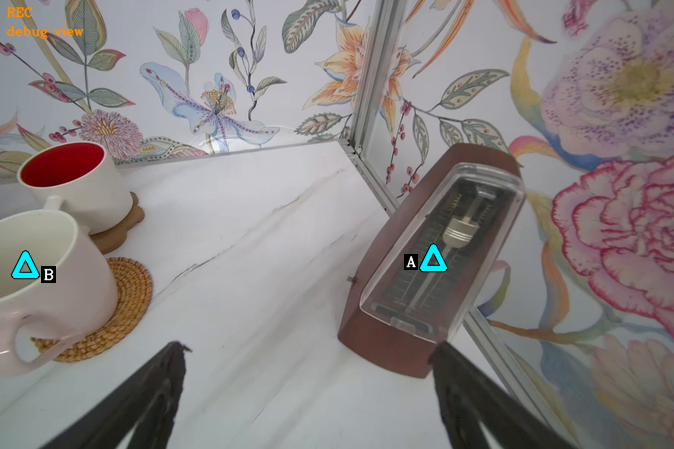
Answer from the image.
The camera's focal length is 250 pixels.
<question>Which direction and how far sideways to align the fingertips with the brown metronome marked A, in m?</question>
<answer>Right by 0.09 m.</answer>
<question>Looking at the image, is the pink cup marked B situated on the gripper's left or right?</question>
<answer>Left.</answer>
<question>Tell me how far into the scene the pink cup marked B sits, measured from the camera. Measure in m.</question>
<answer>0.23 m.</answer>
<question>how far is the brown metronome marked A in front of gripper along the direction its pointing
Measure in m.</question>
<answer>0.08 m.</answer>
